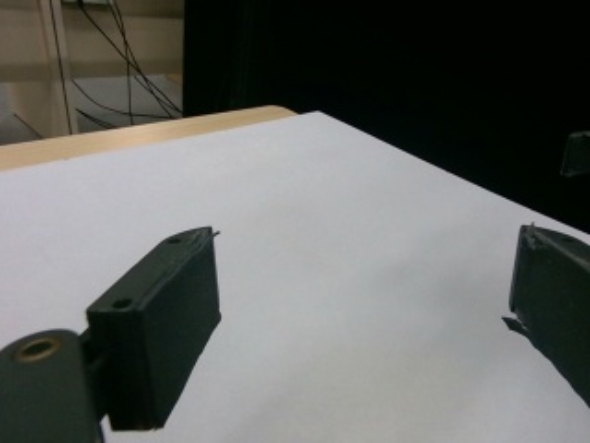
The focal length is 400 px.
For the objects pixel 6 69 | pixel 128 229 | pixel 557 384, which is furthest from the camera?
pixel 6 69

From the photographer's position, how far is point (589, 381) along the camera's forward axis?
0.205ft

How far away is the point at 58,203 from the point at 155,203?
0.256 feet

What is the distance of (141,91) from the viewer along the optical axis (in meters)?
2.266

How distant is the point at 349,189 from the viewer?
473 mm

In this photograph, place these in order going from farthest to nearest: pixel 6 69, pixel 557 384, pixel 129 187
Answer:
pixel 6 69 → pixel 129 187 → pixel 557 384

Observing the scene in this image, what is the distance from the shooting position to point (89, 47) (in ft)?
5.213

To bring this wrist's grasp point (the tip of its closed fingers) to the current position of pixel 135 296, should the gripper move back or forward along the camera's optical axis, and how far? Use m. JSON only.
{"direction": "back", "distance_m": 0.049}

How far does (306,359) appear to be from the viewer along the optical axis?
0.264 metres

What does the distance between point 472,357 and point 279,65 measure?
1367mm

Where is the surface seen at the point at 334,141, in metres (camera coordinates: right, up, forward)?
(0.060, 0.120, 0.594)

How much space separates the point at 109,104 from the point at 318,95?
133.4 centimetres

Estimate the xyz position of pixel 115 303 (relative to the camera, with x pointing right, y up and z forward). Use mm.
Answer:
(-27, -12, 63)

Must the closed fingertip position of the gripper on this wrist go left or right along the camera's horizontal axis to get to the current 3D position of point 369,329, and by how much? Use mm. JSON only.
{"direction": "right", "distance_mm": 35}

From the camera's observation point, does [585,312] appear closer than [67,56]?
Yes

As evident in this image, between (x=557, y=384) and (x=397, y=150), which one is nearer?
(x=557, y=384)

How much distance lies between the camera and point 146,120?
2.140 meters

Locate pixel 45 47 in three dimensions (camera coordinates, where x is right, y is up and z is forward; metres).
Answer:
(-0.883, 0.621, 1.509)

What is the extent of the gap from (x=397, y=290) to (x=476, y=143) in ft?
2.829

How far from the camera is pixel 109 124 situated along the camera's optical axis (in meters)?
2.022

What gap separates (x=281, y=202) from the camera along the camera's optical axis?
42.7cm

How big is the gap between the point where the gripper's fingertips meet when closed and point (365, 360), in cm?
18.1

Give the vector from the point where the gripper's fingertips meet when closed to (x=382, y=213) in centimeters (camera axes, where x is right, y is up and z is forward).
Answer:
(7.7, 1.7, 32.5)

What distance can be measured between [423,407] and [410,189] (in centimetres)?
30.6

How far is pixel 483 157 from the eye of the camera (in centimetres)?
103.9

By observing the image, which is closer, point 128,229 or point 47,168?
point 128,229

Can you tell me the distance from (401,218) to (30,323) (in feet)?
1.094
